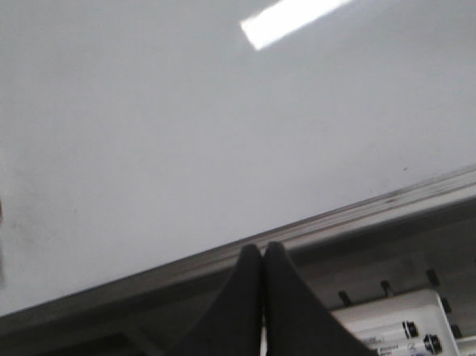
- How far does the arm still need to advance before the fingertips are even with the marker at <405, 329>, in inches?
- about 6.9 in
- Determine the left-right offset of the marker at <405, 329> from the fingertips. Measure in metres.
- right 0.127 m
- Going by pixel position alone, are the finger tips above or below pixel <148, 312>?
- above
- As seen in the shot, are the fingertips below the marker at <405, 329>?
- no
